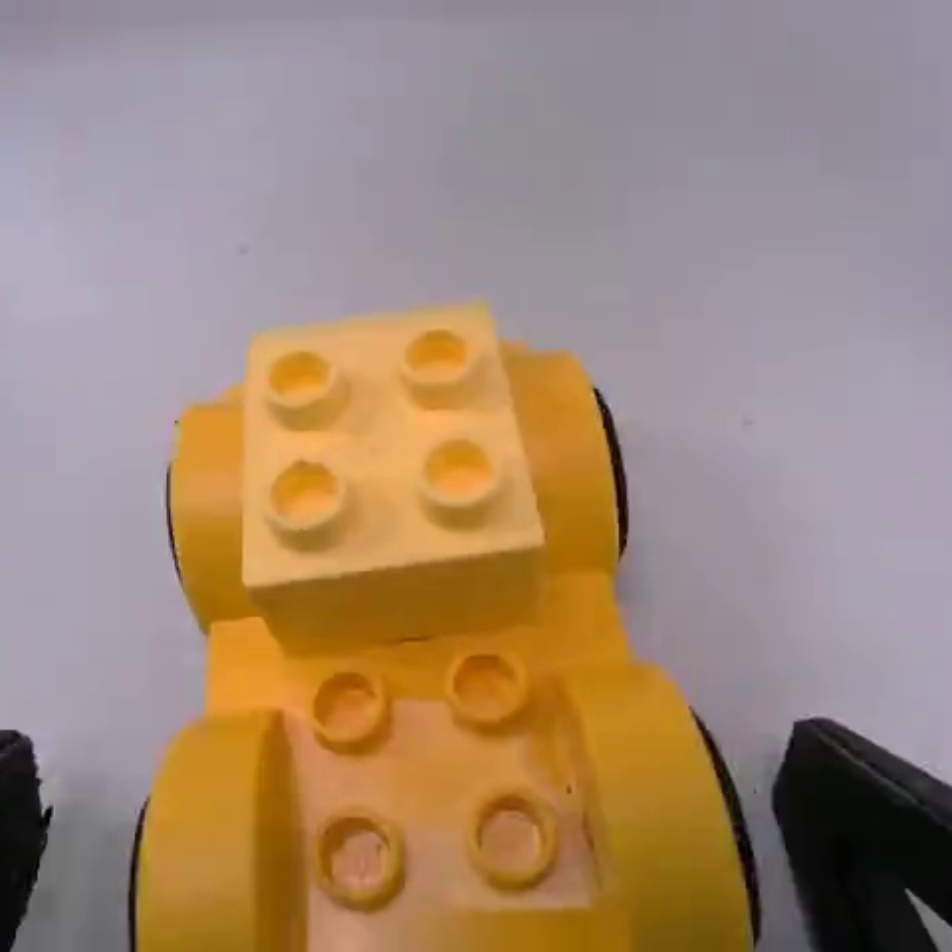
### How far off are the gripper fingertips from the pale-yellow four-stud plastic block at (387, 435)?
4.1 centimetres

